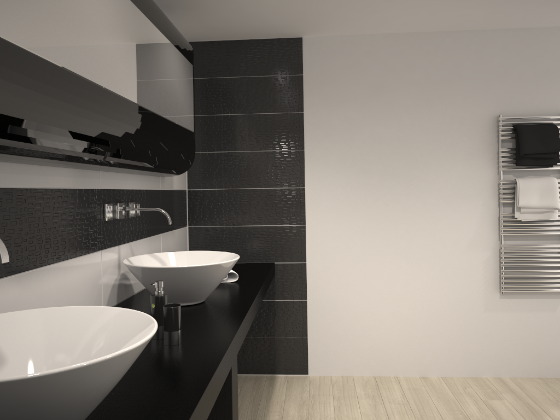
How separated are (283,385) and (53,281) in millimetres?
2145

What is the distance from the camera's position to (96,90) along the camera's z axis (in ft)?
5.20

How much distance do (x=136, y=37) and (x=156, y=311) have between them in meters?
1.08

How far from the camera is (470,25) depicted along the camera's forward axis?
135 inches

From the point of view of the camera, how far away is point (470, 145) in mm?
3530

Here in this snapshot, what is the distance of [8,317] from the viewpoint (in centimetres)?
131

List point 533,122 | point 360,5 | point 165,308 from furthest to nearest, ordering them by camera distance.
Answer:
point 533,122 → point 360,5 → point 165,308

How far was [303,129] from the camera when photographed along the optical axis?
3.61 m

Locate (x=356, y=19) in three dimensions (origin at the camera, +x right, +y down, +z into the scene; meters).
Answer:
(0.52, -1.18, 3.28)

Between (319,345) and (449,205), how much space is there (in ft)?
4.63

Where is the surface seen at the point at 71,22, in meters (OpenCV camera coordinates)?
(-0.61, -0.50, 1.42)

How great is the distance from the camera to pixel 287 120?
3616 millimetres

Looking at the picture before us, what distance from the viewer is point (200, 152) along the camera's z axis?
3.67m

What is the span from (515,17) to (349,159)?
147 centimetres

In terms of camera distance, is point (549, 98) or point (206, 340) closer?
point (206, 340)

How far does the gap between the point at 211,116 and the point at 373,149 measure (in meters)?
1.24

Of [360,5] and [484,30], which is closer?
[360,5]

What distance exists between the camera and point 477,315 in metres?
3.53

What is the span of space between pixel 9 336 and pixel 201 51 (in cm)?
279

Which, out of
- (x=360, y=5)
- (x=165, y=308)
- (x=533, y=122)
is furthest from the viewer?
(x=533, y=122)

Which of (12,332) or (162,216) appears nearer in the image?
(12,332)

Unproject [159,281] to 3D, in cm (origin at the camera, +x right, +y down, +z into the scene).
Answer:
(-44, 32, 178)

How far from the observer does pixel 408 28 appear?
137 inches
